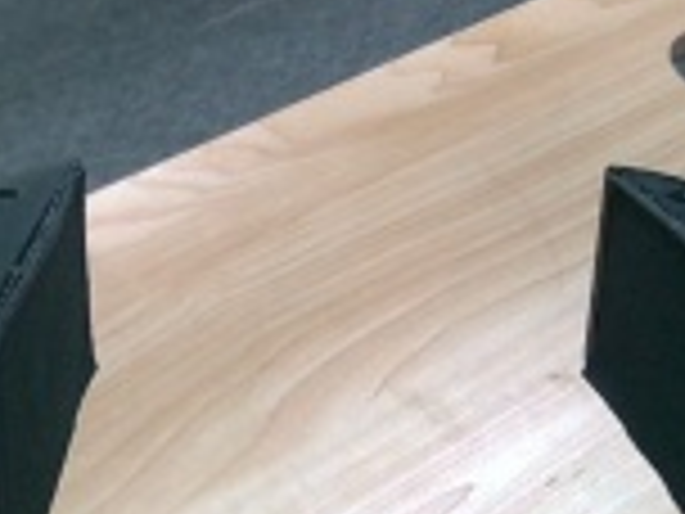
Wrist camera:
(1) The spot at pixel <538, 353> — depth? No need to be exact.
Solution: 39 cm
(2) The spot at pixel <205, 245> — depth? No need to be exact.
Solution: 41 cm
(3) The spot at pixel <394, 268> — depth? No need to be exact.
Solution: 41 cm
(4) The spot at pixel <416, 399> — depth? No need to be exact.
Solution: 38 cm
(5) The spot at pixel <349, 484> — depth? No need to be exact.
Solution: 36 cm
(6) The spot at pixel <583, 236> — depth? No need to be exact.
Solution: 43 cm
